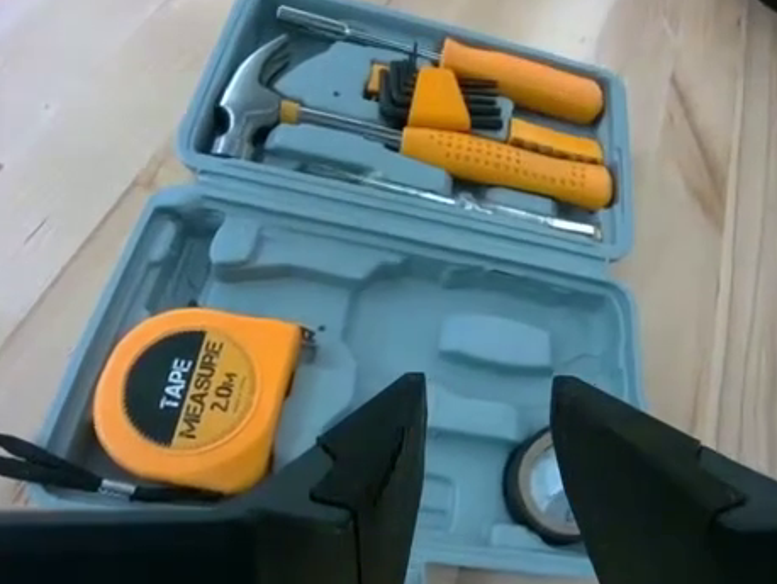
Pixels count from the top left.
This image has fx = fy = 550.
the hammer at pixel (480, 160) camera distance = 25.6cm
the tape measure at pixel (197, 376)_width = 5.7cm
the case at pixel (462, 294)–the tape measure at pixel (197, 376) distance = 10.9cm
